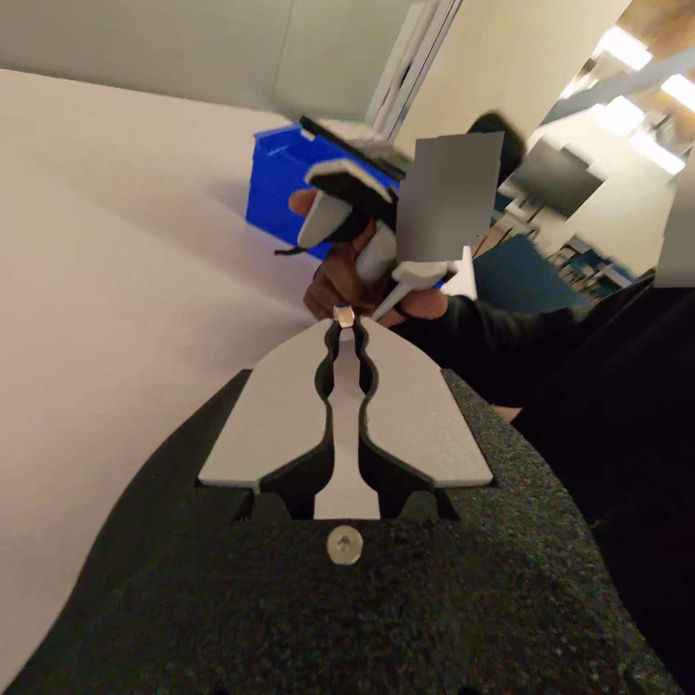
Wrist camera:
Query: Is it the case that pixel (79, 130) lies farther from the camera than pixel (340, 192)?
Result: yes
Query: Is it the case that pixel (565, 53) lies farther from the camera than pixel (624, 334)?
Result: yes
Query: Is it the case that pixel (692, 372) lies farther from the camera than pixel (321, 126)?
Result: no
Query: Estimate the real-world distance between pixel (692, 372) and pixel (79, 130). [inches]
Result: approx. 25.3 inches
